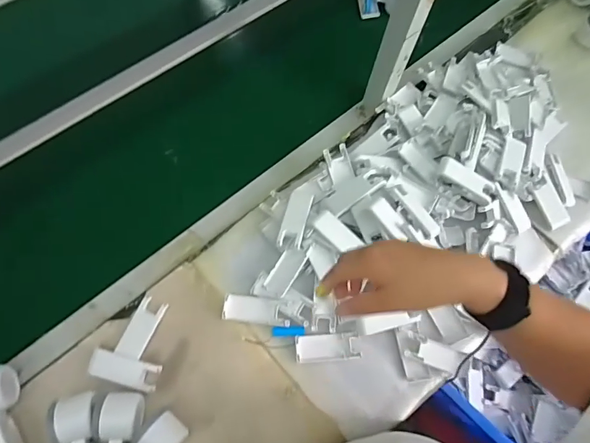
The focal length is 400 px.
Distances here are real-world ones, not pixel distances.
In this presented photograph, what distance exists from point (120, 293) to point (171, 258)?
0.09 meters

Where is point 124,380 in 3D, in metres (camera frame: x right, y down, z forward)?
(-0.245, 0.228, 0.579)

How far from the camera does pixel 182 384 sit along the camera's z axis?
1.971 ft

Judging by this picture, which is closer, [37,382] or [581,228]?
[37,382]

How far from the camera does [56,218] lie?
0.82 m

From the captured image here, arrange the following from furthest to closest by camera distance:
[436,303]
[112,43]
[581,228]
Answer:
[112,43], [581,228], [436,303]

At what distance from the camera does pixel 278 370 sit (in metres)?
0.60

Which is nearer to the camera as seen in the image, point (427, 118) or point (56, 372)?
point (56, 372)

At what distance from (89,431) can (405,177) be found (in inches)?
23.29

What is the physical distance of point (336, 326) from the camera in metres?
0.63

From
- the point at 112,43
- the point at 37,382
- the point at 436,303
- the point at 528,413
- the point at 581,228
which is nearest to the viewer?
the point at 436,303

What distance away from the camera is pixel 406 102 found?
0.75 m

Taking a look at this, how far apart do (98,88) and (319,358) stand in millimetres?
635

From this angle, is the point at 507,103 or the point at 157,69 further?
the point at 157,69

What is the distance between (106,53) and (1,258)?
1.662 feet

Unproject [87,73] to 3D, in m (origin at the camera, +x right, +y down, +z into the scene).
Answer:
(-0.493, -0.351, 0.956)

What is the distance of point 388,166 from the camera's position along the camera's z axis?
678 millimetres

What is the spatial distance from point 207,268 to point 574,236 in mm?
625

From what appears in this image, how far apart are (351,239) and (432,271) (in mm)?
278

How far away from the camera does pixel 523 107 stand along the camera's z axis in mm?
715

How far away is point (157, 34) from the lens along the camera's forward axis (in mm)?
938

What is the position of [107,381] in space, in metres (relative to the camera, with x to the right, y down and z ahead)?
(-0.269, 0.229, 0.577)

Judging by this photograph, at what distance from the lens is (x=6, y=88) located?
91.9 cm
